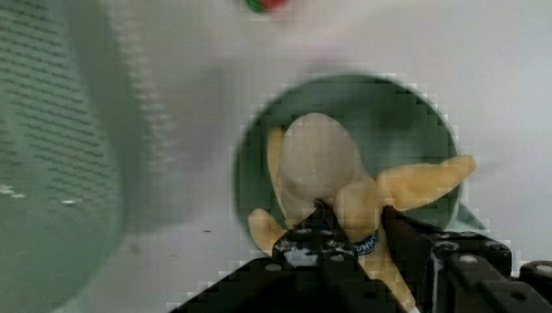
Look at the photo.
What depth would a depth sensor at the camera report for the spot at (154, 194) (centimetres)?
26.4
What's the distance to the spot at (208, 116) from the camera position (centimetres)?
27.5
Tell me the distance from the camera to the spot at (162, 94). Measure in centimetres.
27.6
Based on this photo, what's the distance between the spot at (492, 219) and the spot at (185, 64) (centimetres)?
23.5
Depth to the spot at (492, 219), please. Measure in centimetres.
27.0
